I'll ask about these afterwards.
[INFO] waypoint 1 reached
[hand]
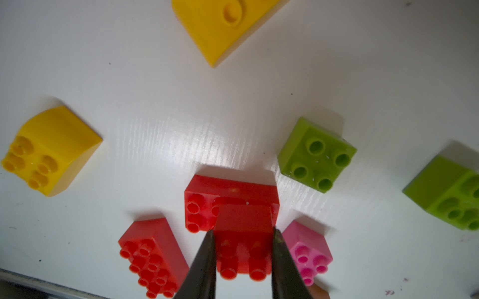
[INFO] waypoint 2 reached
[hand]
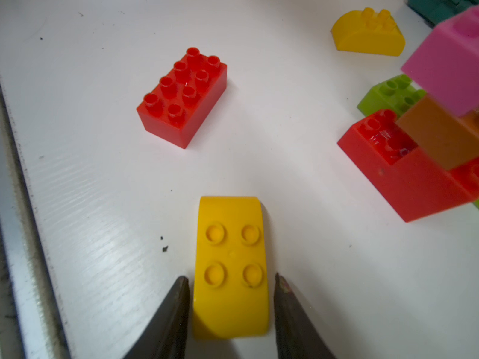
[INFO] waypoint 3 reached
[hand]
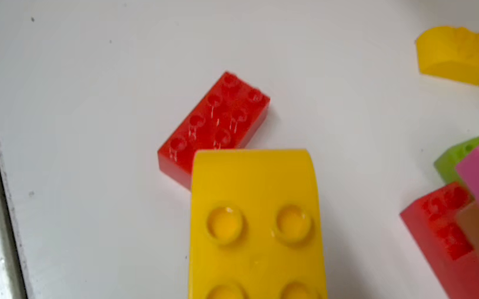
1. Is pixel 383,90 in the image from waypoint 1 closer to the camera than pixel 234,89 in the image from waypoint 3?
yes
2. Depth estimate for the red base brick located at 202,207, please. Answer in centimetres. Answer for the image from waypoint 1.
approximately 11.3 cm
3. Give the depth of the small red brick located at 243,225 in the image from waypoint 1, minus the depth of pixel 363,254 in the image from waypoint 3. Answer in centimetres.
-11.7 cm
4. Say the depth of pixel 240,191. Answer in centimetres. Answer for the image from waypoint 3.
approximately 9.6 cm
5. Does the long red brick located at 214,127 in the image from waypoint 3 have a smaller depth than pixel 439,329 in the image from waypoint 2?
no
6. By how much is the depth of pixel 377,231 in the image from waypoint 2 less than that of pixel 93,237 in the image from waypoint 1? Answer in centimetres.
2.3 cm
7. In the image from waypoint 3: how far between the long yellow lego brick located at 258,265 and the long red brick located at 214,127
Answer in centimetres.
approximately 12.7 cm
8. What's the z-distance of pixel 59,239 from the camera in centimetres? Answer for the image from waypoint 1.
approximately 15.2 cm
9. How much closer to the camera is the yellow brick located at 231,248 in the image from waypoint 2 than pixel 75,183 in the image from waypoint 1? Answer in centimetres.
4.0 cm
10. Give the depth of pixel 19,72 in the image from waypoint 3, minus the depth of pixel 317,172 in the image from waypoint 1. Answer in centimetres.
13.9 cm
